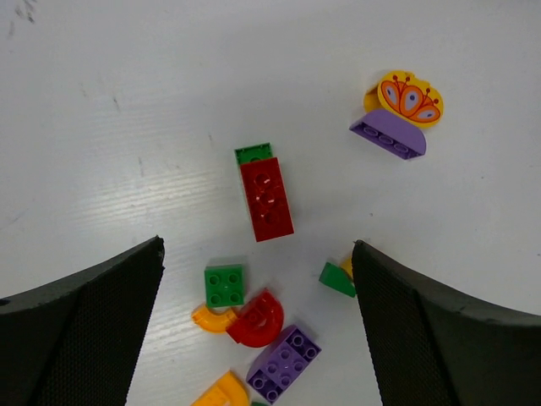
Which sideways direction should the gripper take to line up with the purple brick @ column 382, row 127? Right.
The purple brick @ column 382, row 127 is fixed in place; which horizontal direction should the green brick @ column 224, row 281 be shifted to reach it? Right.
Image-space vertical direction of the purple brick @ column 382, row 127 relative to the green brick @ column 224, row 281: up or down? Up.
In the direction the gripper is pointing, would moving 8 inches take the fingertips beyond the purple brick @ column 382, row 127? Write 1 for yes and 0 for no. 1
